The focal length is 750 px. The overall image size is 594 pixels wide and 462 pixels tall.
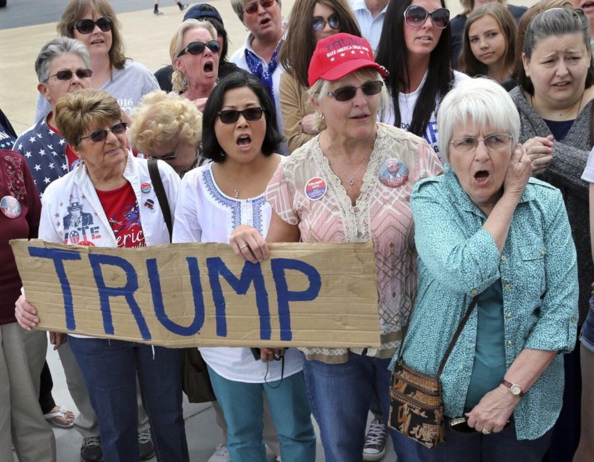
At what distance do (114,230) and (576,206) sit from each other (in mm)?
1970

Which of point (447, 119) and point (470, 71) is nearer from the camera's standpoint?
point (447, 119)

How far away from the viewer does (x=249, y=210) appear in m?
3.12

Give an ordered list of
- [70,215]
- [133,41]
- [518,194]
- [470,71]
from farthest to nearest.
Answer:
[133,41] > [470,71] > [70,215] > [518,194]

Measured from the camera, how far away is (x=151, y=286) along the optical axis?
2.90m

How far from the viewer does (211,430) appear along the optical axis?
433 cm

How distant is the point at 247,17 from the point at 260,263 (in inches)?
105

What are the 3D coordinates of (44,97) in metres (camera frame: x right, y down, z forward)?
(-1.50, -0.80, 4.45)

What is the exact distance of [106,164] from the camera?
3332 mm

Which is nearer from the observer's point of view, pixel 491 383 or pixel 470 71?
pixel 491 383

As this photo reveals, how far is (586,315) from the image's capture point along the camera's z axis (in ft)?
10.2

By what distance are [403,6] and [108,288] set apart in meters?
1.97

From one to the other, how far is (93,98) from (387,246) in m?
1.53

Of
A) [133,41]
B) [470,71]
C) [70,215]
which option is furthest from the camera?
[133,41]

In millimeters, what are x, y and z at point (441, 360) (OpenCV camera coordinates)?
(485, 434, 2502)

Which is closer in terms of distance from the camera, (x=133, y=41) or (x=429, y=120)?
(x=429, y=120)

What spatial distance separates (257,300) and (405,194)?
67 centimetres

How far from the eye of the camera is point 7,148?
4.05 metres

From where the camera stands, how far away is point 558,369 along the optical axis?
2549 millimetres

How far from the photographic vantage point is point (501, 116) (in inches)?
93.8

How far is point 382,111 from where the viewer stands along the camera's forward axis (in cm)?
299

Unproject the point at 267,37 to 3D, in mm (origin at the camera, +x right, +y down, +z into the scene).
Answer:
(-194, -1264, 4863)

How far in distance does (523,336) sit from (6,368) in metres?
2.50
